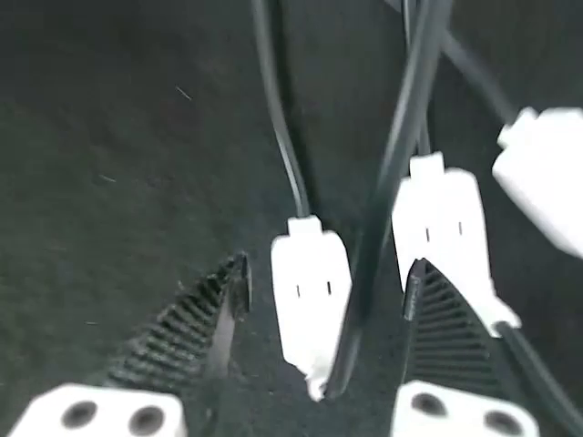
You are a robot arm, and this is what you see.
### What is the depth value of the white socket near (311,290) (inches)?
Approx. 6.2 inches

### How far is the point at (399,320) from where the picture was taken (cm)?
Approx. 17.4 centimetres

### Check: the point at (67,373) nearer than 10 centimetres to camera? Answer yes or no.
No

